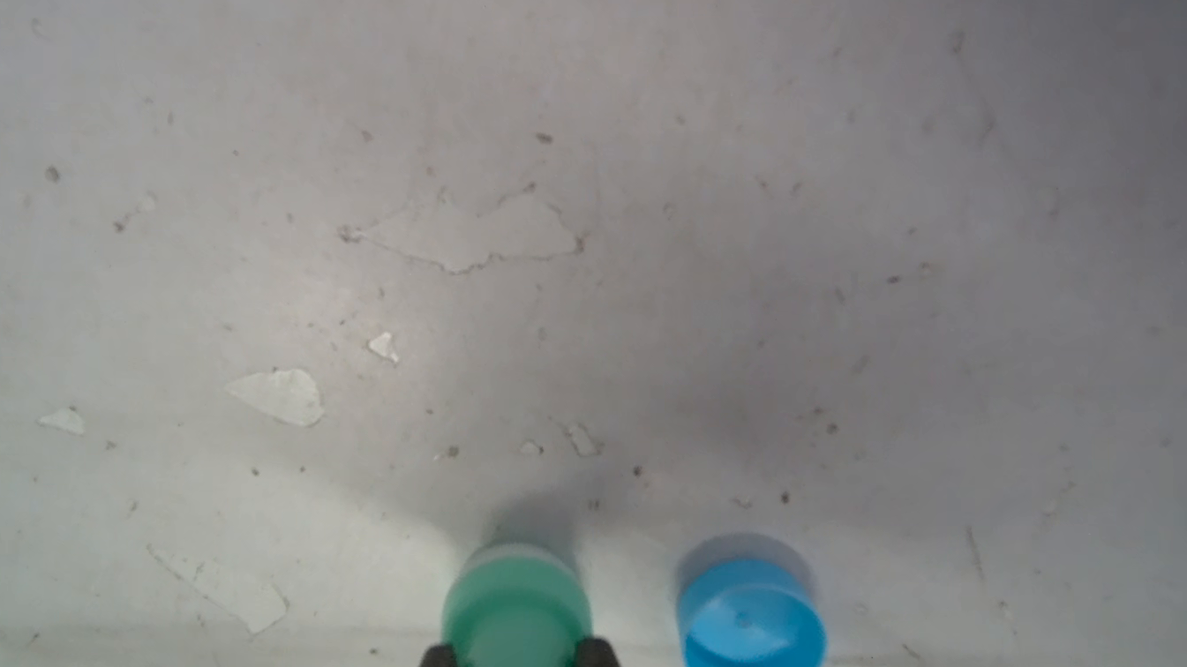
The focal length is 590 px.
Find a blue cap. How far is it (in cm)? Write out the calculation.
Position in the image: (749, 626)
Opposite edges: (685, 663), (809, 601)
Apparent size = sqrt((809 - 685)**2 + (663 - 601)**2) = 139 px
Actual size ~ 2.6 cm
Depth = focal length * actual size / apparent size = 590 * 2.6 / 139 = 11.0 cm
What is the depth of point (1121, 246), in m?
0.09
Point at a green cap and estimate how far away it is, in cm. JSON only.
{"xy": [514, 616], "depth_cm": 9.3}
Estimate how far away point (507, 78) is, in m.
0.09
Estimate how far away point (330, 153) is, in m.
0.10
